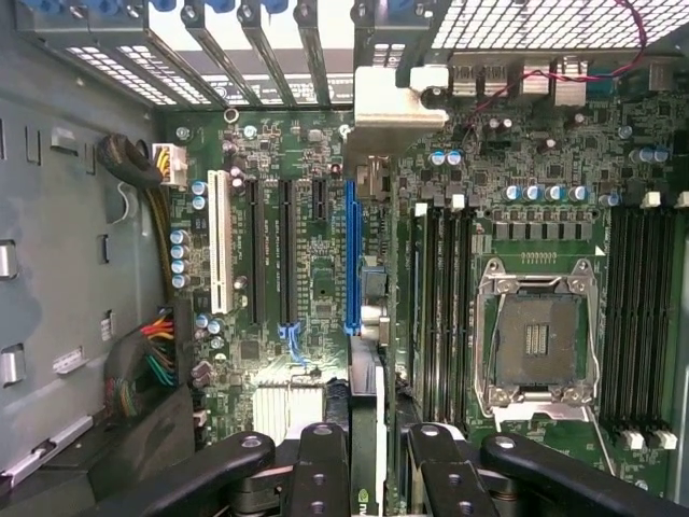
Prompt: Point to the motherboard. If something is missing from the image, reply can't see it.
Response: (538, 248)

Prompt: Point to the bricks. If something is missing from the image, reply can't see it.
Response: can't see it

